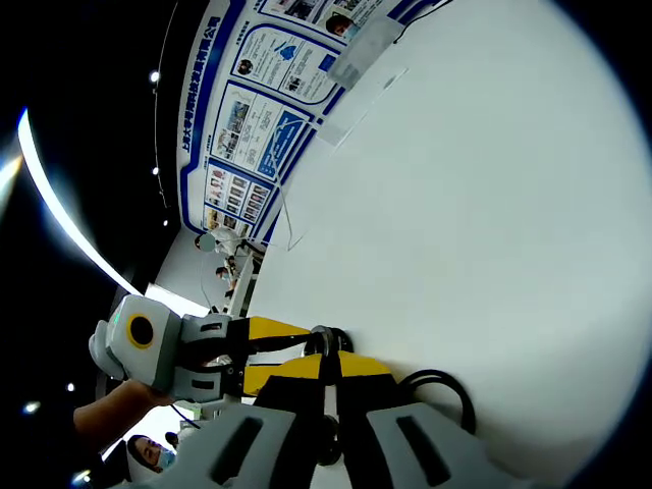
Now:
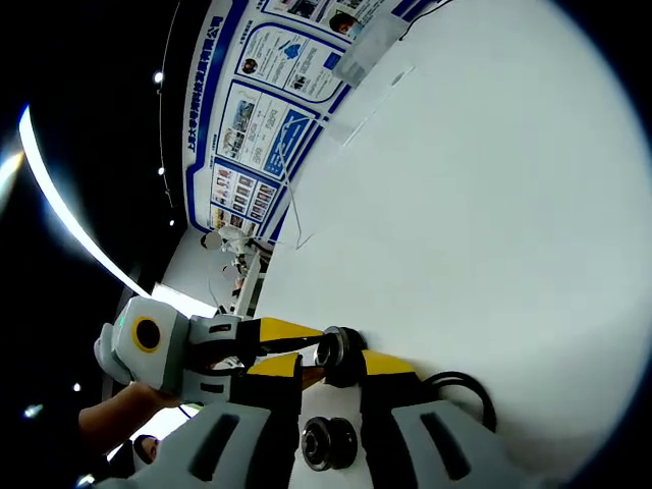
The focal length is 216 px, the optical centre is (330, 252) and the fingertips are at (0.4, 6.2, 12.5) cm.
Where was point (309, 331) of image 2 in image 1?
[296, 330]
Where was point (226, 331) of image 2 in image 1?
[217, 330]
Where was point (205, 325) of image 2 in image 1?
[196, 324]
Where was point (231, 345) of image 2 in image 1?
[222, 344]
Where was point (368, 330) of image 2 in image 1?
[354, 329]
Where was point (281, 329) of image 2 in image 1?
[270, 328]
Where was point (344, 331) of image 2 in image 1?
[330, 330]
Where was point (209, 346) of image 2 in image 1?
[200, 344]
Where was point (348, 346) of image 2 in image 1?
[333, 345]
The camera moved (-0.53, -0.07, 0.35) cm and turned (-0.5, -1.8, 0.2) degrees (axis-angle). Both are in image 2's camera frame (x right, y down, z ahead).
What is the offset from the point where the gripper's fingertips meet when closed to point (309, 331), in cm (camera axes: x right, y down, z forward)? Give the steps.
Match in image 1: (296, 330)
Lens distortion: small
With the camera's turn undone = (296, 330) rotated by (0.5, 1.8, -0.2) degrees = (303, 328)
Shift in x = 303 - 309 = -6 px, too small to triangulate
Estimated depth ~ 14.7 cm
Right of the camera ~ -1.5 cm
Down from the camera ~ 5.7 cm
Offset = (right, down, depth) - fingertips = (-1.5, 5.7, 14.7) - (0.4, 6.2, 12.5) = (-1.9, -0.5, 2.2) cm
Between the fingers? no
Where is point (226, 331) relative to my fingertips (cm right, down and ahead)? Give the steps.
Match in image 1: (217, 330)
Lens distortion: too large to triangulate
Estimated depth ~ 15.5 cm
Right of the camera ~ -8.5 cm
Down from the camera ~ 6.5 cm
Offset = (right, down, depth) - fingertips = (-8.5, 6.5, 15.5) - (0.4, 6.2, 12.5) = (-8.9, 0.3, 3.0) cm
Between the fingers? no
